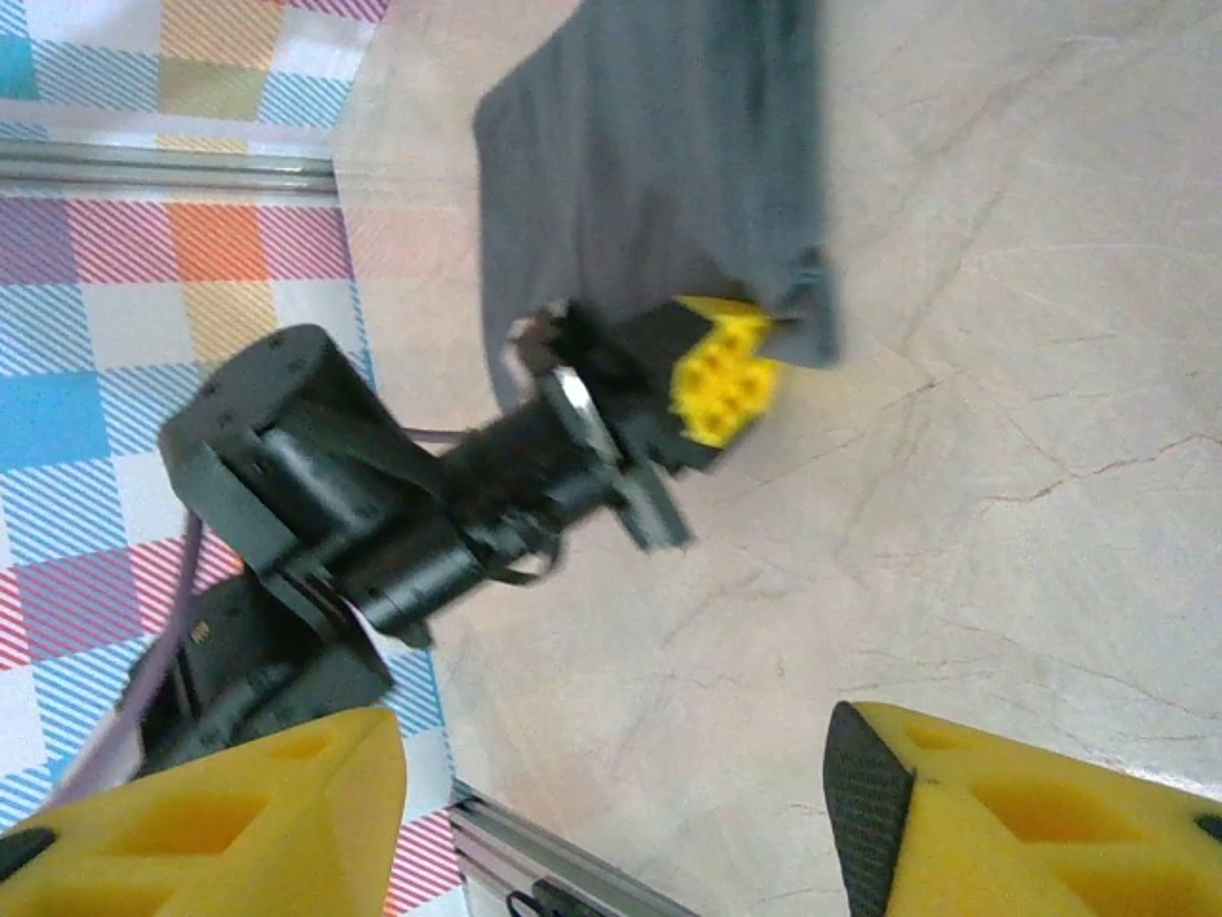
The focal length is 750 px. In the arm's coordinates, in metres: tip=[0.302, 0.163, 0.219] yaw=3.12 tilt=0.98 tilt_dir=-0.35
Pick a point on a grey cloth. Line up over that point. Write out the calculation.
Grey cloth: at (652, 170)
Where the gripper would land: (1212, 499)
Gap right in the image: about -0.246 m
Gap up in the image: about 0.126 m
Image right, in the arm's axes = (cos(yaw), sin(yaw)) = (cos(3.12), sin(3.12)) = (-1.000, 0.022)
Image up, in the arm's axes = (-sin(yaw), cos(yaw)) = (-0.022, -1.000)
Move = gap right * image right + gap up * image up = -0.246 * (-1.000, 0.022) + 0.126 * (-0.022, -1.000) = (0.243, -0.131) m
Goal = tip + move = (0.302, 0.163) + (0.243, -0.131) = (0.545, 0.032) m
Length of the move = sqrt(0.243^2 + (-0.131)^2) = 0.276 m
Already lined up (within 0.02 m)? 0.276 >= 0.02, so no
